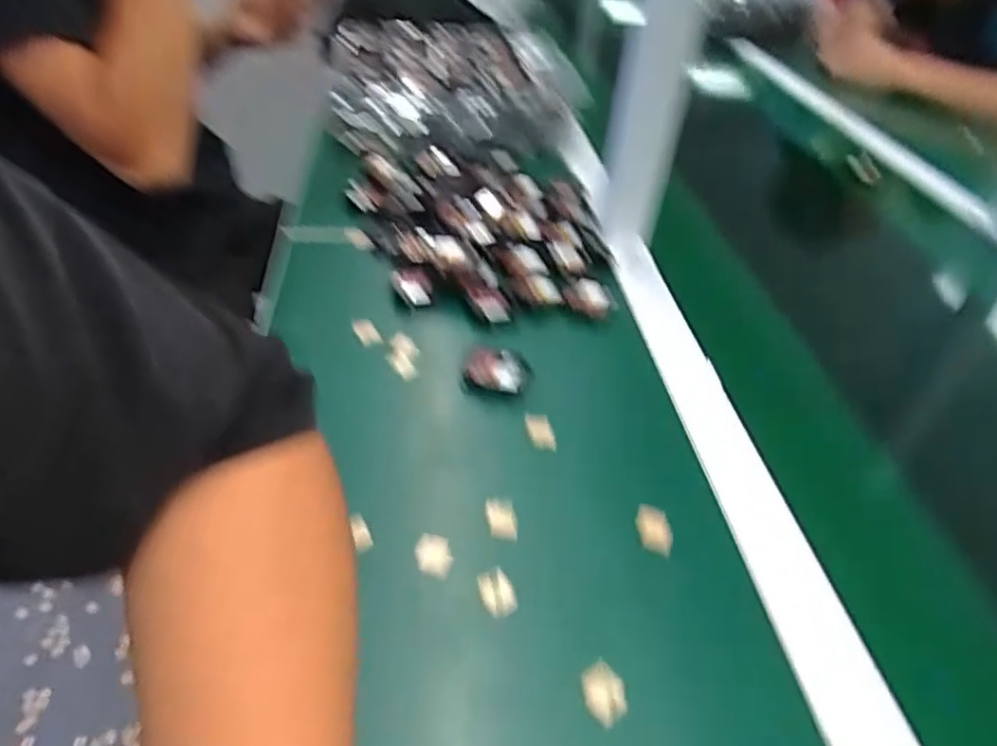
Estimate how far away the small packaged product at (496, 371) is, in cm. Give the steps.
Endpoints: (461, 371), (531, 371)
True size ≈ 5.0 cm
Size in the image = 531 − 461 = 70 px
Focal length ≈ 660 px
Distance = focal length × true size ÷ size in the image = 660 × 5.0 ÷ 70 = 47.1 cm
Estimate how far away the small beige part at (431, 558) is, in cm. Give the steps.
Endpoints: (434, 534), (434, 577)
True size ≈ 2.3 cm
Size in the image = 577 − 534 = 43 px
Distance = focal length × true size ÷ size in the image = 660 × 2.3 ÷ 43 = 35.3 cm
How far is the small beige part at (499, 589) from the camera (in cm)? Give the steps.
Endpoints: (488, 571), (506, 616)
True size ≈ 2.5 cm
Size in the image = √((506 − 488)² + (616 − 571)²) = 48 px
Distance = focal length × true size ÷ size in the image = 660 × 2.5 ÷ 48 = 34.4 cm
